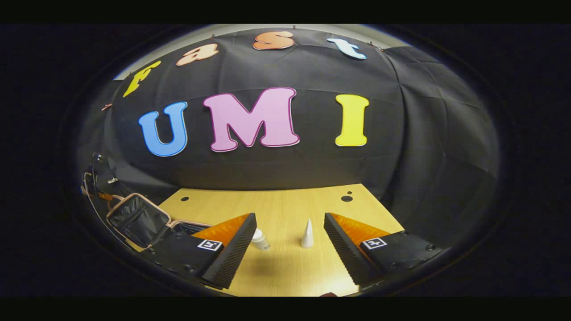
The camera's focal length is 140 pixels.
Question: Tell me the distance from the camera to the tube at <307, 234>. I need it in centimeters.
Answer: 33.3 cm

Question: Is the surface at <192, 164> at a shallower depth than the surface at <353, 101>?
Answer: No

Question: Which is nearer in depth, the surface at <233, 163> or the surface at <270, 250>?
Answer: The surface at <270, 250>

